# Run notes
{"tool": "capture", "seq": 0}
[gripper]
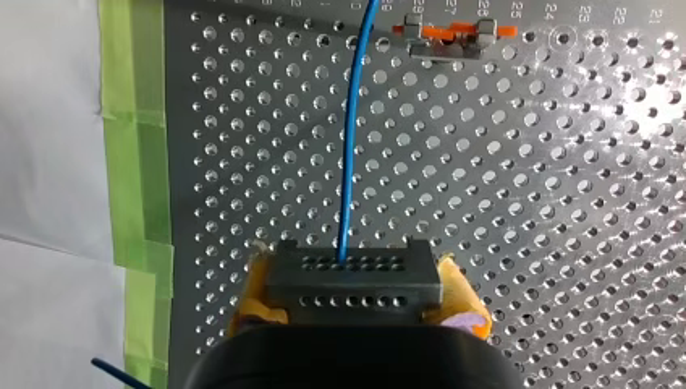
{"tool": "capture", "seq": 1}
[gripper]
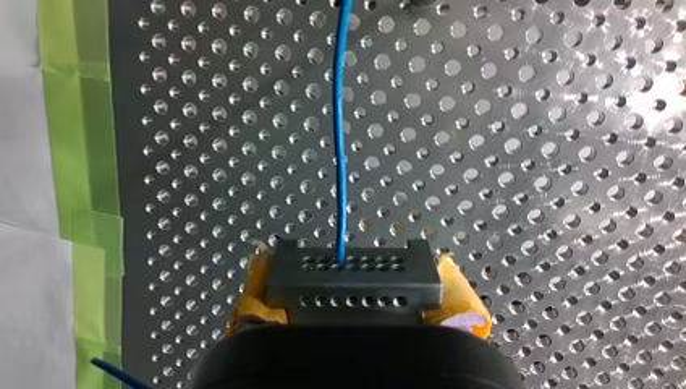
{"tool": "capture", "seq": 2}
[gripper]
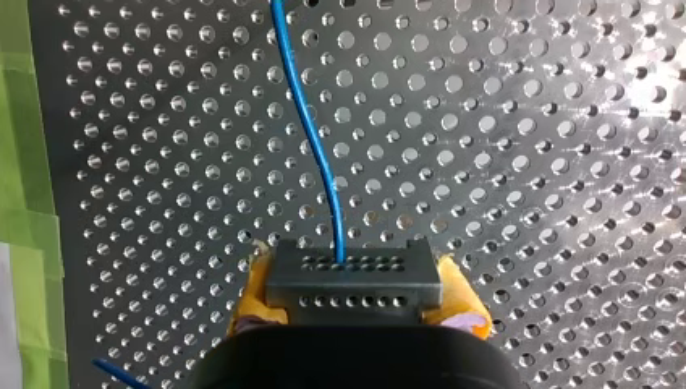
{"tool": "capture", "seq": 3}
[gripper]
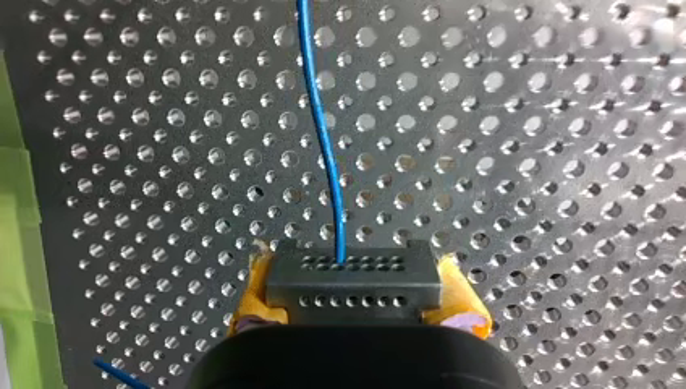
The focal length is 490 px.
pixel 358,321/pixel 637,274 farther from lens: Pixel 637,274.
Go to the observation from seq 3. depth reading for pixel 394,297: 12cm.
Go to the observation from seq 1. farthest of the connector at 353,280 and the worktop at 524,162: The worktop.
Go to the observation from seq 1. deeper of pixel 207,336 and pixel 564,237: Pixel 207,336.
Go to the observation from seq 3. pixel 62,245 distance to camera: 29cm.
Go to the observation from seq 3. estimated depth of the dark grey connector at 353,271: 13cm.
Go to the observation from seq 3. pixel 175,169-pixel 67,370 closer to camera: Pixel 175,169.
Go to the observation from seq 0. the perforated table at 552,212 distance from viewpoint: 33cm.
